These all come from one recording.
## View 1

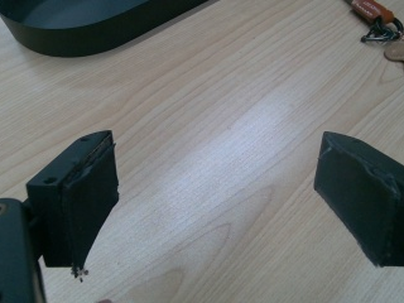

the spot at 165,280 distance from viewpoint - 0.155 metres
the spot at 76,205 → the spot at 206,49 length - 0.210 metres
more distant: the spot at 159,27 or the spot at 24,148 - the spot at 159,27
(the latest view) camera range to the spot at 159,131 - 0.205 metres
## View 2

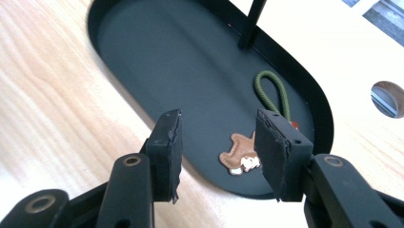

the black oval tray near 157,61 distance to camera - 0.240 metres
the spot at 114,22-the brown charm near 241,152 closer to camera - the brown charm near 241,152
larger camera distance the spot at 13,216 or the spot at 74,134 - the spot at 74,134
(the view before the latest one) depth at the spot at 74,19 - 0.270 metres
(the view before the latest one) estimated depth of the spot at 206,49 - 0.250 metres
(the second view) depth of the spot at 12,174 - 0.191 metres
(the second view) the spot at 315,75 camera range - 0.251 metres
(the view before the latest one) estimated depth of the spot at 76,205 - 0.074 metres
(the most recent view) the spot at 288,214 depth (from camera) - 0.199 metres
